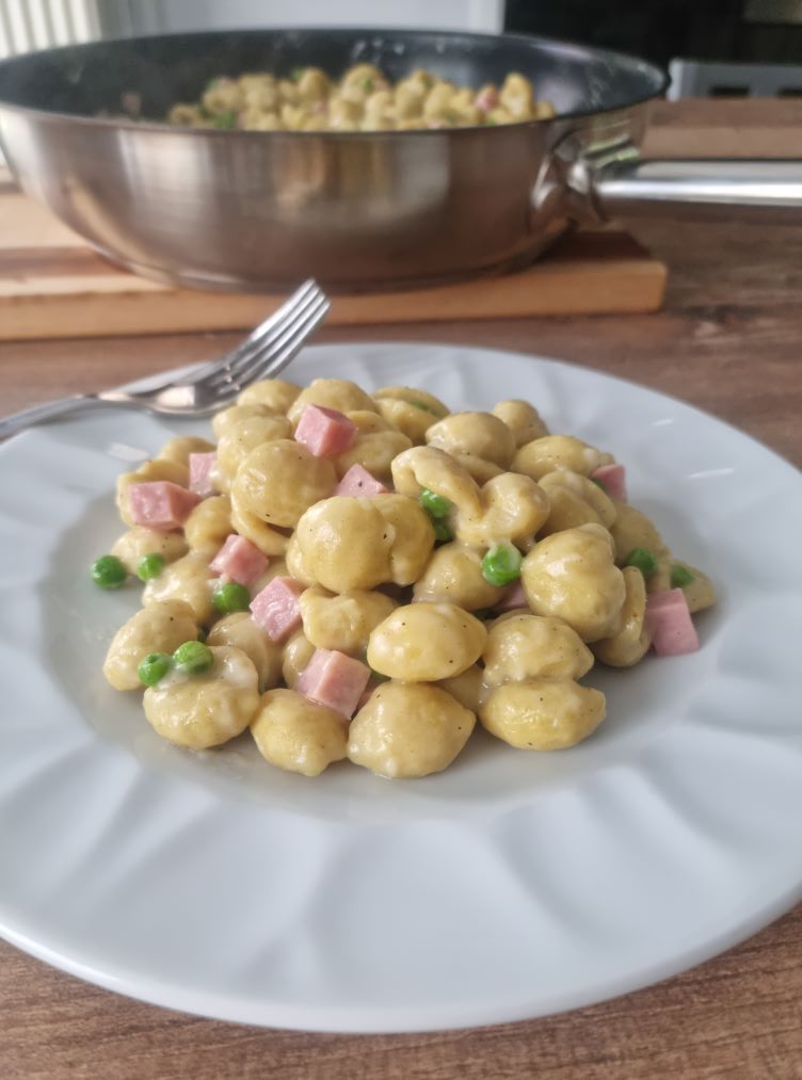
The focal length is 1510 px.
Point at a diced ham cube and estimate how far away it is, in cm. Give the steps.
Pixel: (334, 680)
Endpoints: (303, 671), (364, 690)
Span in pixels = sqrt((364 - 303)^2 + (690 - 671)^2) = 64 px
Real span ≈ 1.6 cm
Distance = focal length * real span / span in pixels = 1510 * 1.6 / 64 = 37.8 cm
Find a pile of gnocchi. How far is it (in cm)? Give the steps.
Pixel: (383, 581)
Endpoints: (93, 573), (711, 585)
Span in pixels = sqrt((711 - 93)^2 + (585 - 573)^2) = 618 px
Real span ≈ 16.6 cm
Distance = focal length * real span / span in pixels = 1510 * 16.6 / 618 = 40.6 cm
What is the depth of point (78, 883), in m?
0.326
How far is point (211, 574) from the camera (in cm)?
42.4
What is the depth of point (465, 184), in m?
0.537
